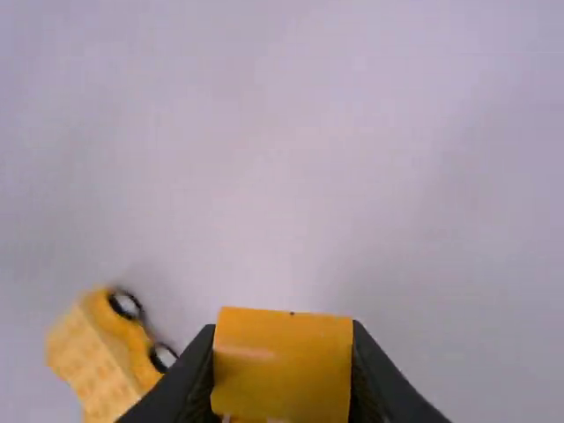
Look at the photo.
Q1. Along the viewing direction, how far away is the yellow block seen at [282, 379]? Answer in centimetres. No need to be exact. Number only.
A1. 8

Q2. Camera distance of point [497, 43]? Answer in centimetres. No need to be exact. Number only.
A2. 24

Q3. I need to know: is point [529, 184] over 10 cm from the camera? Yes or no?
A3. Yes.

